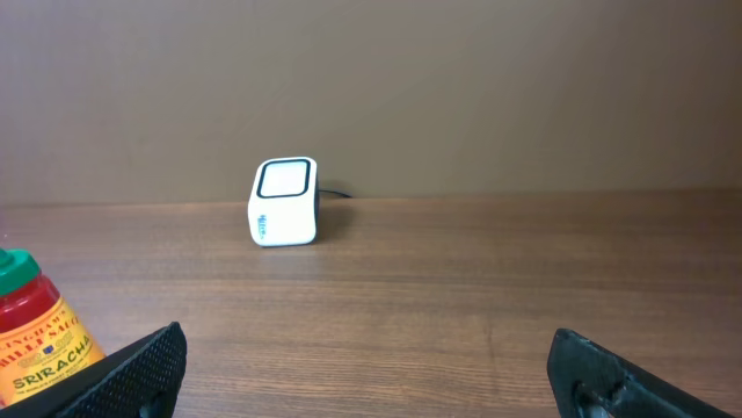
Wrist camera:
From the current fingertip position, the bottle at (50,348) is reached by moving 19.3 cm left, 10.1 cm down and 9.7 cm forward.
